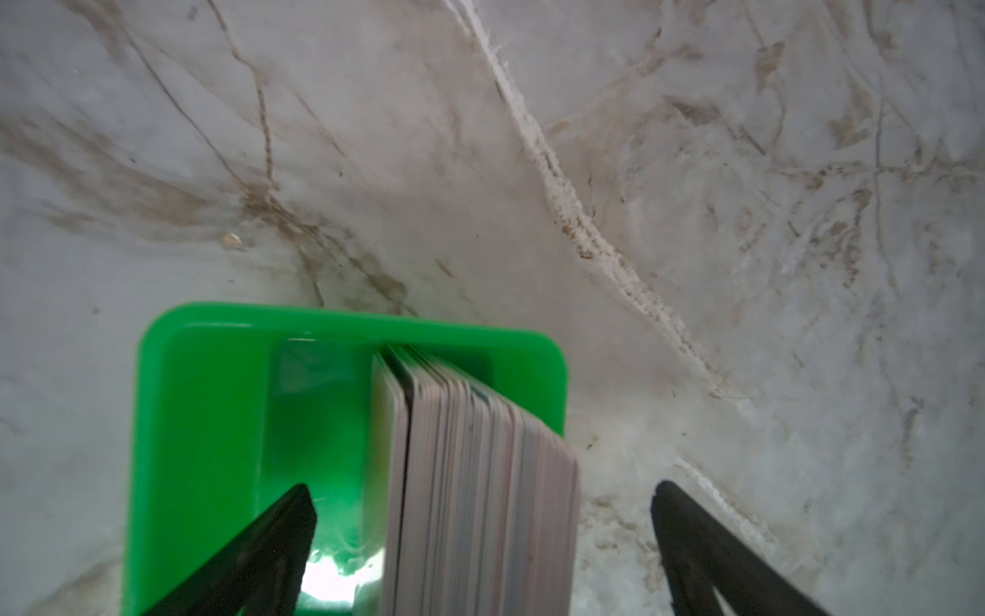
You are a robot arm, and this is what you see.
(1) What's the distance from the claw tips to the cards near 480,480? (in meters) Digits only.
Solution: 0.026
